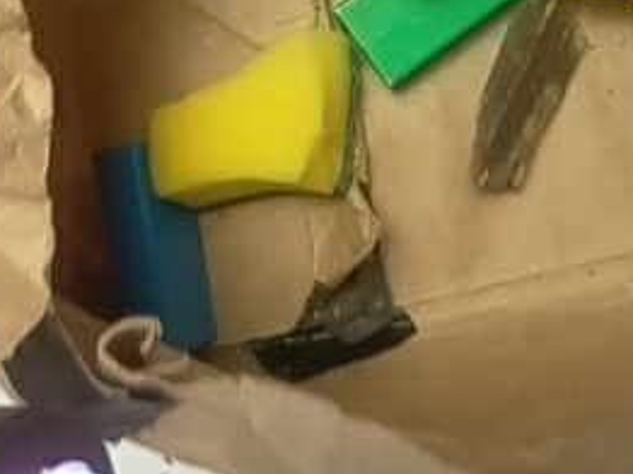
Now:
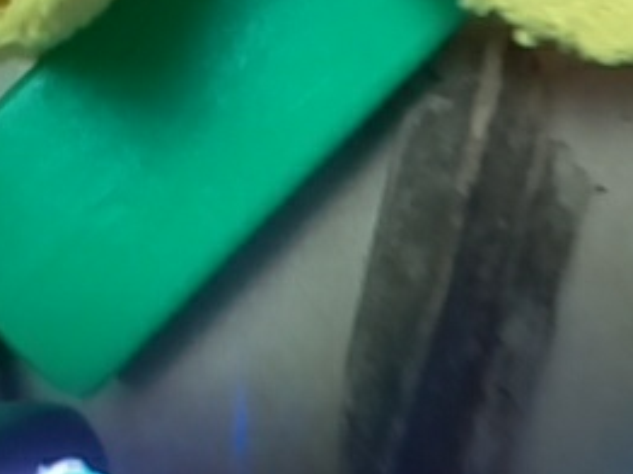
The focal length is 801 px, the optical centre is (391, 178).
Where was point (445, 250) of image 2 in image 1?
[529, 52]
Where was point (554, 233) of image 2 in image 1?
[570, 57]
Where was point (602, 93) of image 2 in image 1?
[599, 7]
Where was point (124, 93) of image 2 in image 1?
out of view
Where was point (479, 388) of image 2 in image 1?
[532, 107]
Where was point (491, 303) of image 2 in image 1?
[542, 76]
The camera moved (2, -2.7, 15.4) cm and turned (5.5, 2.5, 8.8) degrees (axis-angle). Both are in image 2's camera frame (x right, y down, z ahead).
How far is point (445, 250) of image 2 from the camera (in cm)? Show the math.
In image 1: (529, 52)
Lens distortion: small
Corrected for the turn = (529, 52) rotated by (-5.5, -2.5, -8.8) degrees = (477, 114)
Shift in y = 114 − 250 = -136 px
Pixels from centre = 114 − 178 = -64 px
Depth = (focal length × move down − pixels from centre × move ahead) ÷ shift = (801 × (-2.7) − (-64) × 15.4) ÷ (-136) = (-2162.7 − (-985.6)) ÷ (-136) = -1177.1 ÷ (-136) = 8.7 cm
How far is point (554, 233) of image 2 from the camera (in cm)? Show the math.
In image 1: (570, 57)
Lens distortion: small
Corrected for the turn = (570, 57) rotated by (-5.5, -2.5, -8.8) degrees = (518, 112)
Shift in y = 112 − 233 = -121 px
Pixels from centre = 112 − 178 = -66 px
Depth = (focal length × move down − pixels from centre × move ahead) ÷ shift = (801 × (-2.7) − (-66) × 15.4) ÷ (-121) = (-2162.7 − (-1016.4)) ÷ (-121) = -1146.3 ÷ (-121) = 9.5 cm
